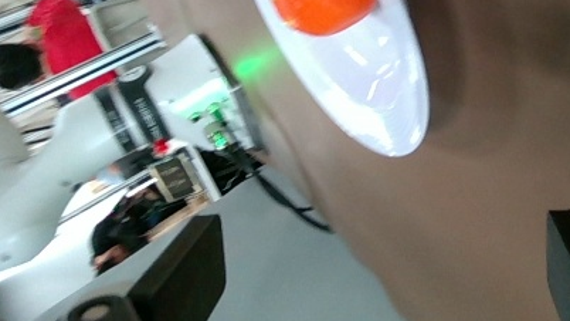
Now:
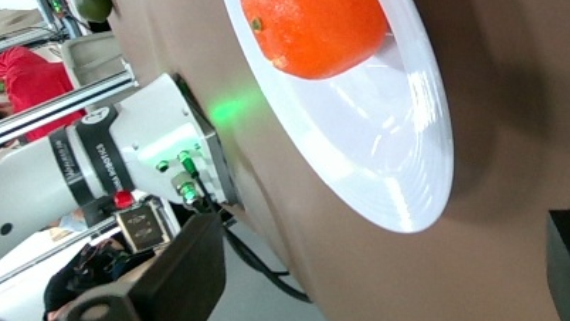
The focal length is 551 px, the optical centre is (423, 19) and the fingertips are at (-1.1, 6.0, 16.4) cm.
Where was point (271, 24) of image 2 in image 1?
out of view
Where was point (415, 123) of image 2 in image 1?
[402, 69]
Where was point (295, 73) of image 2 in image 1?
[305, 31]
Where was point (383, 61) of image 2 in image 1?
[377, 19]
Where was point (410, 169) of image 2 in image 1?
[399, 106]
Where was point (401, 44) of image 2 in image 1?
[386, 8]
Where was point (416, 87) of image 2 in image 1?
[399, 41]
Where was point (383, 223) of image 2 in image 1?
[380, 151]
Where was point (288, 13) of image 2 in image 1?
out of view
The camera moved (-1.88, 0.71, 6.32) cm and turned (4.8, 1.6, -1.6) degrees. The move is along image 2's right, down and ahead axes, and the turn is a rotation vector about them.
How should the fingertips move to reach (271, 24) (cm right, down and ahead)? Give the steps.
Same point in image 1: out of view, so can't triangulate
Estimated depth ≈ 25.0 cm
Right of the camera = (x − centre x) × depth ÷ focal length = (271 − 423) × 25.0 ÷ 551 = -6.9 cm
Down from the camera = (y − centre y) × depth ÷ focal length = (24 − 19) × 25.0 ÷ 551 = 0.2 cm
From the fingertips = (right, down, depth) − fingertips = (-6.9, 0.2, 25.0) − (-1.1, 6.0, 16.4) = (-5.8, -5.8, 8.6) cm
Between the fingers? no
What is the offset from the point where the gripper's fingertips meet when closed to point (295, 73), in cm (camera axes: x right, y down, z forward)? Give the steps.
Same point in image 1: (305, 31)
Lens distortion: small
Without the rotation = (305, 31) rotated by (-4.8, -1.6, 1.6) degrees = (287, 74)
Parallax in x = 287 − 295 = -8 px, too small to triangulate
Estimated depth ≈ 26.3 cm
Right of the camera = (x − centre x) × depth ÷ focal length = (295 − 423) × 26.3 ÷ 551 = -6.1 cm
Down from the camera = (y − centre y) × depth ÷ focal length = (73 − 19) × 26.3 ÷ 551 = 2.6 cm
From the fingertips = (right, down, depth) − fingertips = (-6.1, 2.6, 26.3) − (-1.1, 6.0, 16.4) = (-5.0, -3.4, 9.9) cm
Between the fingers? no
